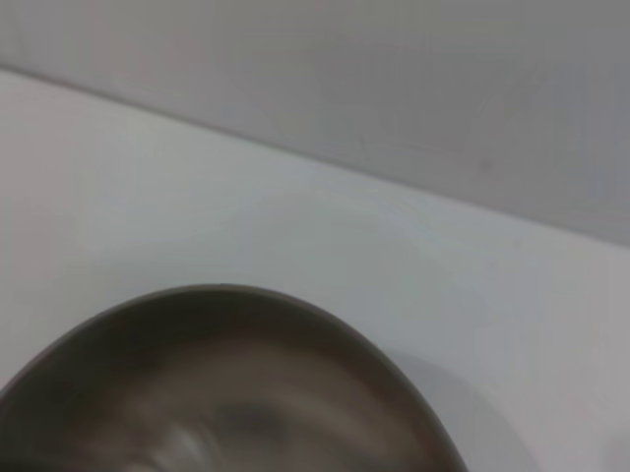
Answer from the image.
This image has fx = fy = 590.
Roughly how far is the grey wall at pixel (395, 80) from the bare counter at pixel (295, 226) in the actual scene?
Roughly 5 inches.

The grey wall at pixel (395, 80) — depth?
Its depth is about 15 inches.

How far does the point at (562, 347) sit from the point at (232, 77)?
~11 inches

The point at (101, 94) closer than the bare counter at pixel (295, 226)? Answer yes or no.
no

